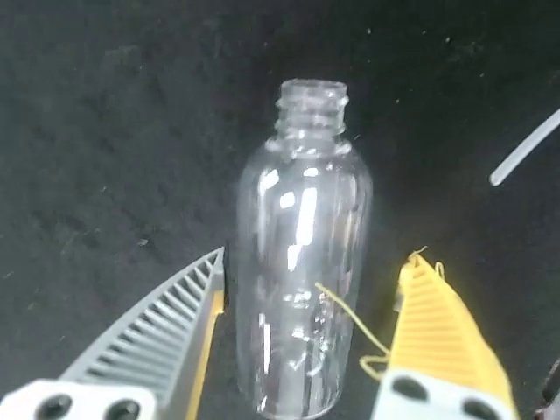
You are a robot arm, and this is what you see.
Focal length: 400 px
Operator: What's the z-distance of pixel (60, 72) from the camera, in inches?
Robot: 5.3
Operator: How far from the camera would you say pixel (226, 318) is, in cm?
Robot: 17.2
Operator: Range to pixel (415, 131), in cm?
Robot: 13.3
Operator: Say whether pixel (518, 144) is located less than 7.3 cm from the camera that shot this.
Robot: Nope
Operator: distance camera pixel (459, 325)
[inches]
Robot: 3.7
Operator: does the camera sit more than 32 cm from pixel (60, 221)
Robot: Nope
